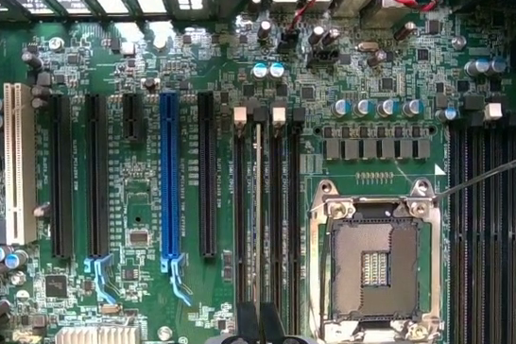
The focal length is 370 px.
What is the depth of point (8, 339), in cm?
21.1
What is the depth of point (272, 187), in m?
0.21
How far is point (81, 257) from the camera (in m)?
0.21
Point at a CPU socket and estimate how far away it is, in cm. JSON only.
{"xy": [375, 265], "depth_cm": 21.3}
